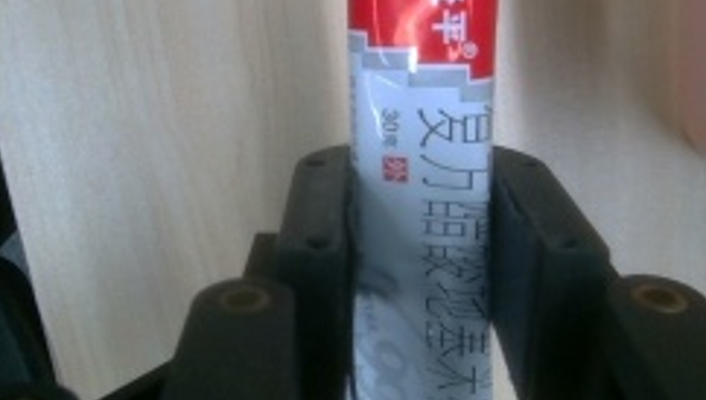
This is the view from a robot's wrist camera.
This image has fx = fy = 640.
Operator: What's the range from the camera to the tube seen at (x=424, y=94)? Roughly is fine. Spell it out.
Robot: nine centimetres
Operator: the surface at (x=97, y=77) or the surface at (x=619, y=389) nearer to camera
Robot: the surface at (x=619, y=389)
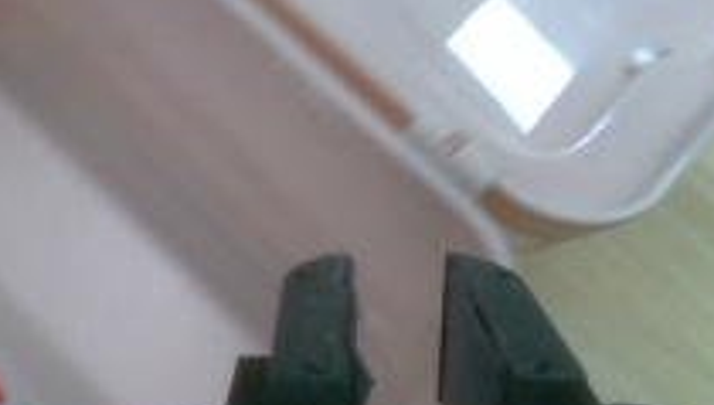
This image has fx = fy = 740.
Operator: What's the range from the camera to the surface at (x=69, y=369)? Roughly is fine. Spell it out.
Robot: twenty-five centimetres
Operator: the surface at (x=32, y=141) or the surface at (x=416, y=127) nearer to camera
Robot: the surface at (x=416, y=127)
